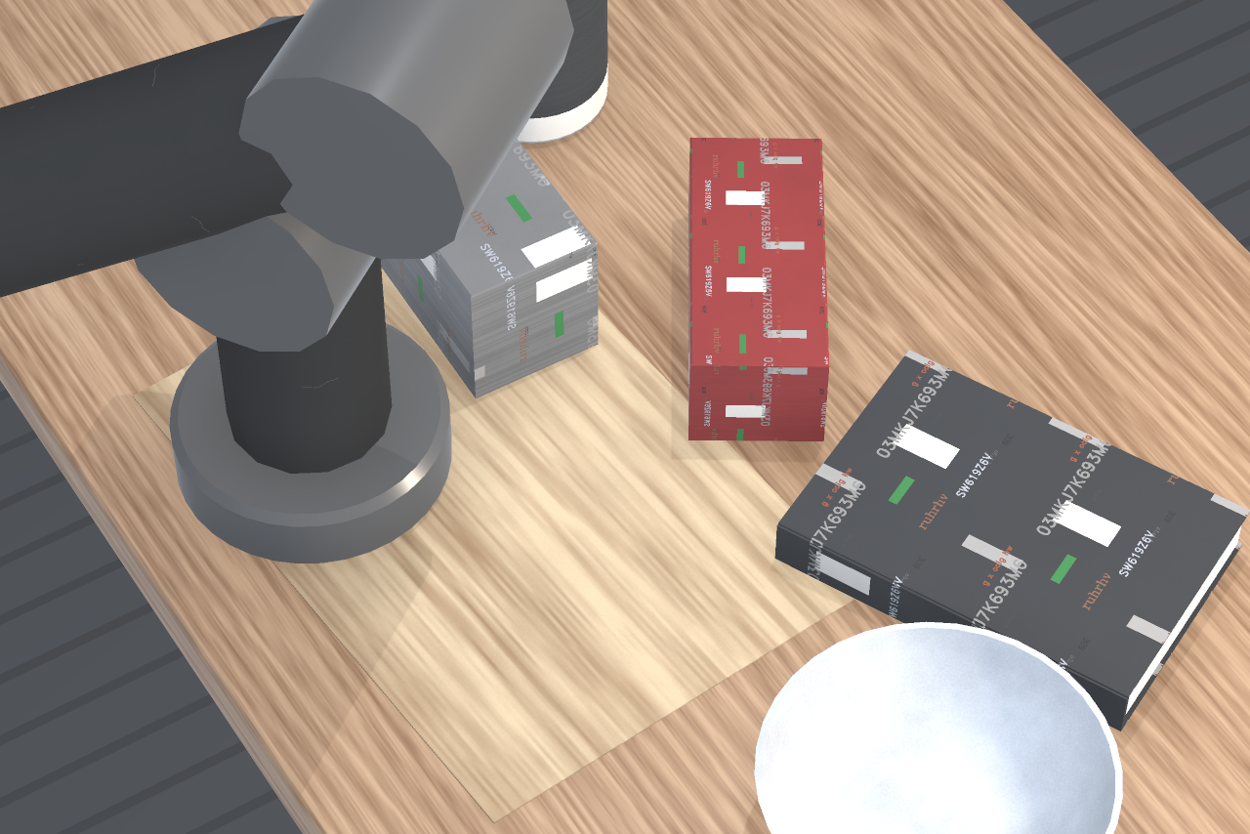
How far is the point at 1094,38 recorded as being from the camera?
9.445 ft

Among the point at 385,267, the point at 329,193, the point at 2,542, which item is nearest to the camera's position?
the point at 329,193

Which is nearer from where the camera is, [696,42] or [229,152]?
[229,152]

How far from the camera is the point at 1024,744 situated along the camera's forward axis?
1505mm

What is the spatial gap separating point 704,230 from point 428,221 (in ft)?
0.941

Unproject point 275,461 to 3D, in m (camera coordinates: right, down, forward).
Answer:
(-0.153, 0.019, 1.566)

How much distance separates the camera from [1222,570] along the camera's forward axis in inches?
62.15

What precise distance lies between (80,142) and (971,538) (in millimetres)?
429

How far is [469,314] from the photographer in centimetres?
159.6

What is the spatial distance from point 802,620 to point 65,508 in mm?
1125

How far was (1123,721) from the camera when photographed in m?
1.522

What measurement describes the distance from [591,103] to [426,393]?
8.29 inches

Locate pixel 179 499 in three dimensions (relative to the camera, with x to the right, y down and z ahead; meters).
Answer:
(-0.200, 0.037, 1.605)

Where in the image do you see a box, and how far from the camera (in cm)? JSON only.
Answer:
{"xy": [757, 290], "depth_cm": 160.9}

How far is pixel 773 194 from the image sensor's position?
1646 millimetres

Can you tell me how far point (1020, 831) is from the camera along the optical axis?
1.491 metres

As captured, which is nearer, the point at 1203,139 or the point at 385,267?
the point at 385,267

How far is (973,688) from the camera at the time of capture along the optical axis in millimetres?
1513
